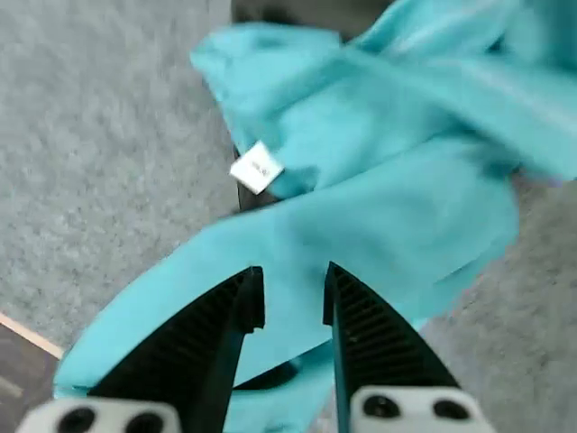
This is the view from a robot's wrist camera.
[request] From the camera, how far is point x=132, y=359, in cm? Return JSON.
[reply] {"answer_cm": 8.9}
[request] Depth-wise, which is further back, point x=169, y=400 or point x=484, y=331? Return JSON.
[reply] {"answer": "point x=484, y=331"}
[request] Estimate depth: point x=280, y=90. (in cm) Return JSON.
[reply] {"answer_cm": 15.0}
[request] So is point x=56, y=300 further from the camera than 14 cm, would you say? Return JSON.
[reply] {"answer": true}
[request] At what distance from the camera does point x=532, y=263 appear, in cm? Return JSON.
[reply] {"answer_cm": 20.4}
